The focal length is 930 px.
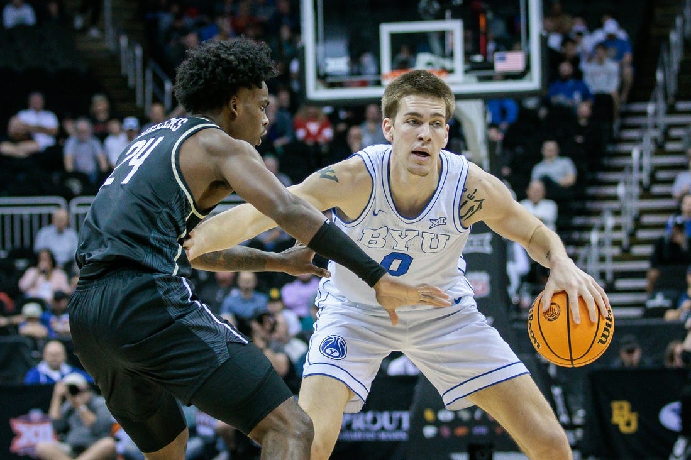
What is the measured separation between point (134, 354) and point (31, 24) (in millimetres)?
14465

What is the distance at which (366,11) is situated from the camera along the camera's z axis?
11266mm

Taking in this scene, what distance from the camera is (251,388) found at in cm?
380

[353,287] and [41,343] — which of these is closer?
[353,287]

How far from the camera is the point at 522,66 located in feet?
32.4

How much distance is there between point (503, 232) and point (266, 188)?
188 centimetres

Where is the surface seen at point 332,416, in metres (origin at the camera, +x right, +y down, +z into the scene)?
(-0.06, 0.96, 4.78)

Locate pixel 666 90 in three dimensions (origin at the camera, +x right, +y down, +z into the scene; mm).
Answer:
(5681, -2463, 16359)

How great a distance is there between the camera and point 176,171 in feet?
12.8

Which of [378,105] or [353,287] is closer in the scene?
[353,287]

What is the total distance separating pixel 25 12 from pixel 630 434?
1300 cm

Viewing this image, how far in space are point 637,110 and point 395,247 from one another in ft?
41.4

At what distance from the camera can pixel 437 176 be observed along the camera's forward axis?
5121 mm

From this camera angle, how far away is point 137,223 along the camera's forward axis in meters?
3.83

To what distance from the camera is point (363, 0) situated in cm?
1222

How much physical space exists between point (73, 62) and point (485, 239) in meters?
10.2

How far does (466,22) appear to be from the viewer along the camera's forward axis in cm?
1038

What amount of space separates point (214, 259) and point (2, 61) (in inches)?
519

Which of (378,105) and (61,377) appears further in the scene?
(378,105)

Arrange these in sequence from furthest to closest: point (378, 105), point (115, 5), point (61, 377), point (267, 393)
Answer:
point (115, 5), point (378, 105), point (61, 377), point (267, 393)

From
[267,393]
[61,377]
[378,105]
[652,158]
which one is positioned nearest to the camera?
[267,393]

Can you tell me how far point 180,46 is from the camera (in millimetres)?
16984

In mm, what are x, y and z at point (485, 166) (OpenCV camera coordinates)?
(1525, -687, 10062)
